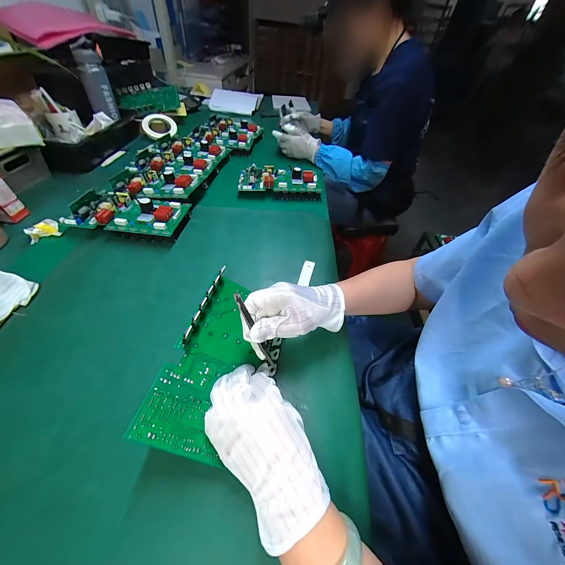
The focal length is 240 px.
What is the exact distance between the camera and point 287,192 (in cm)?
65.0

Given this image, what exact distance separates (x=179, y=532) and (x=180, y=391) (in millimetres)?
131

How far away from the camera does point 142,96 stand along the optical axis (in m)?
0.907

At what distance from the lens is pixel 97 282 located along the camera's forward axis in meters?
0.414

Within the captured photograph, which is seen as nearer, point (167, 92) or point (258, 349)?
point (258, 349)

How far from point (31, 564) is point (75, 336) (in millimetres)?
227

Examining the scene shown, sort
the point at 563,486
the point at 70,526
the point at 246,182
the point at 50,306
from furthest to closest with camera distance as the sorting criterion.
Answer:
the point at 246,182 → the point at 50,306 → the point at 70,526 → the point at 563,486

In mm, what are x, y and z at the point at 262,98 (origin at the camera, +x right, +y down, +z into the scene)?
(-102, -955, 1251)

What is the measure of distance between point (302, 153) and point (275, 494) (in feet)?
2.841

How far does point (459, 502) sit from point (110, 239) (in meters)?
0.657

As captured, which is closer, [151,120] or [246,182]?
[246,182]

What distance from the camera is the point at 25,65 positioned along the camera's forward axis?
694 millimetres

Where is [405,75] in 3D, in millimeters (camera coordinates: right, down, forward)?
(374, -629, 730)

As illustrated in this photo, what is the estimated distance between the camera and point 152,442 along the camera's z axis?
22.1 centimetres

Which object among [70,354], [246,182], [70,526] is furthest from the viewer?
[246,182]

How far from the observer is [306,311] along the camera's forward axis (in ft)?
0.936

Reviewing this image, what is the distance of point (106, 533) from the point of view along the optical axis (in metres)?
0.228

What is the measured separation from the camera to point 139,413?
0.755ft

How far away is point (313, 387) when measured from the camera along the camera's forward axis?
0.333 m

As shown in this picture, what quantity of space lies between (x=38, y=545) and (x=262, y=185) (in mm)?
674

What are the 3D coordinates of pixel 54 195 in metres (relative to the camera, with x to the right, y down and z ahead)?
(-0.556, -0.213, 0.586)

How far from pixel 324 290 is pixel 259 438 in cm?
18.6

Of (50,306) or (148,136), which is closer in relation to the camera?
(50,306)
